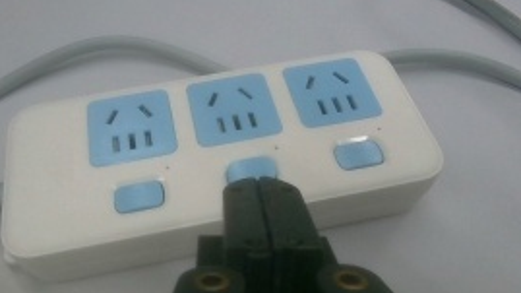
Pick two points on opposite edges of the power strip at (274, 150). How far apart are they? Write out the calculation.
Actual size ≈ 16.3 cm
Endpoints: (5, 201), (424, 122)
Apparent size = √((424 − 5)² + (201 − 122)²) = 426 px
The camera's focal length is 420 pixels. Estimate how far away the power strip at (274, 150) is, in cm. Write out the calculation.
Distance = focal length × actual size ÷ apparent size = 420 × 16.3 ÷ 426 = 16.1 cm
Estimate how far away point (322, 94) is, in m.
0.174
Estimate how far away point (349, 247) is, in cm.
17.1
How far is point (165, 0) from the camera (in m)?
0.251
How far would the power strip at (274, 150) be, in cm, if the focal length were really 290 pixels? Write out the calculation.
Distance = focal length × actual size ÷ apparent size = 290 × 16.3 ÷ 426 = 11.1 cm
